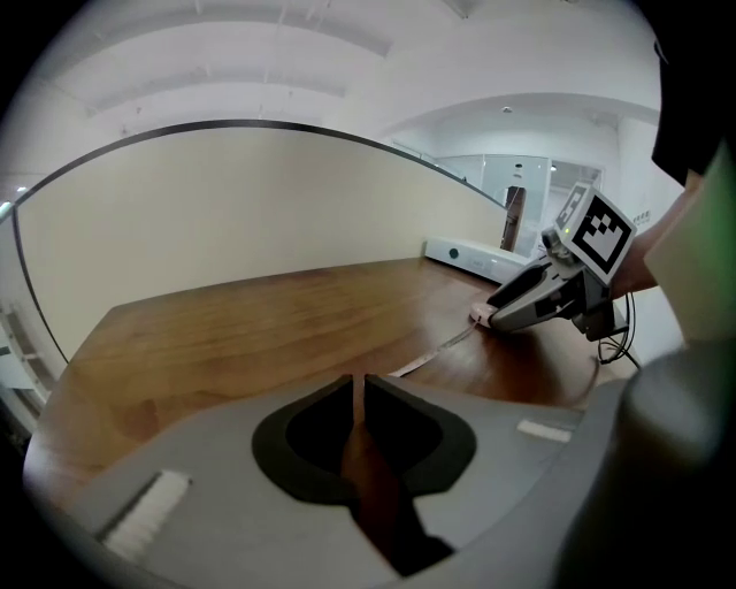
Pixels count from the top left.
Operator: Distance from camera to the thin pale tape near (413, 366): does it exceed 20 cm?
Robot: no
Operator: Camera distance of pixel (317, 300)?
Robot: approx. 22.6 cm
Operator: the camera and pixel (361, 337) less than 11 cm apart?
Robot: no
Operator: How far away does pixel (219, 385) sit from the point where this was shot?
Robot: approx. 9.8 cm
